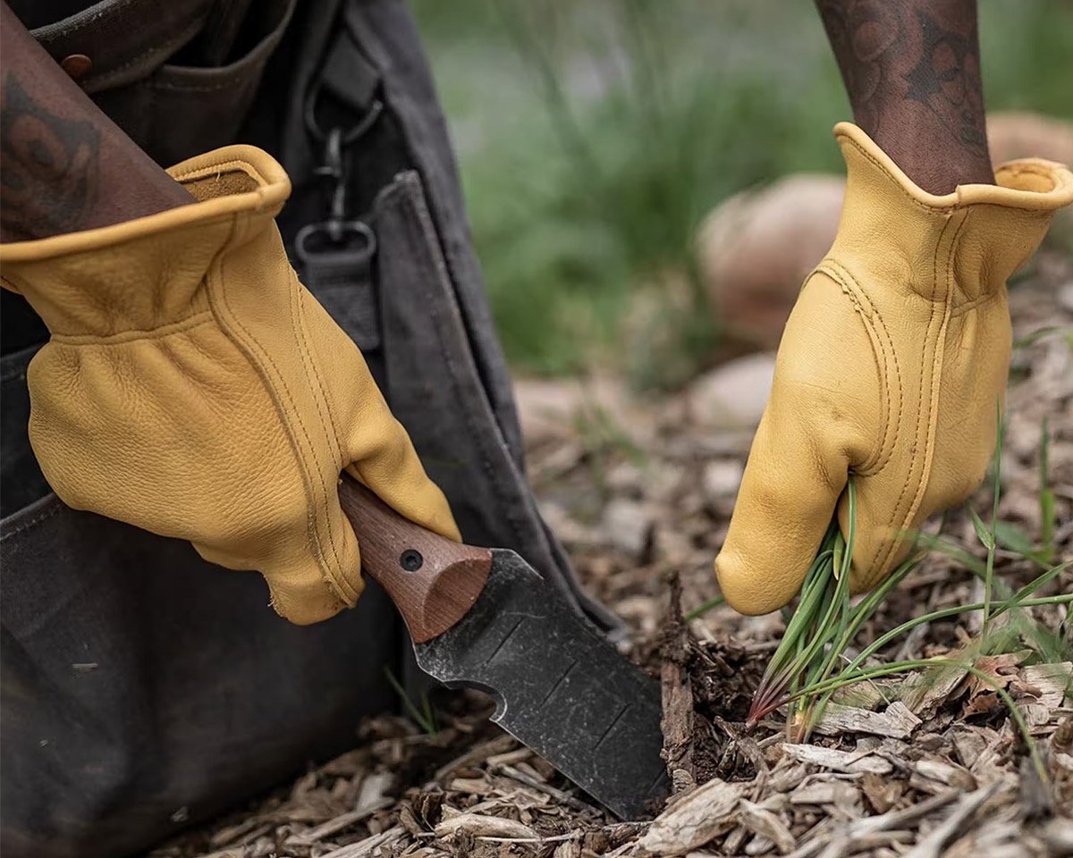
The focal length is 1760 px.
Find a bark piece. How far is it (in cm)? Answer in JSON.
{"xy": [868, 720], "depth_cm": 76.1}
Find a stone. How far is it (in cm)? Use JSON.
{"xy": [767, 251], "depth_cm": 140.0}
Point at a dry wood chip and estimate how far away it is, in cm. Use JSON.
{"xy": [839, 758], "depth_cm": 74.1}
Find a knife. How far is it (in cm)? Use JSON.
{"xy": [519, 654], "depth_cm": 80.6}
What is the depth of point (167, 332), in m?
0.71
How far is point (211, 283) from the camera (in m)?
0.71
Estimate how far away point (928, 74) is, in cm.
76.5
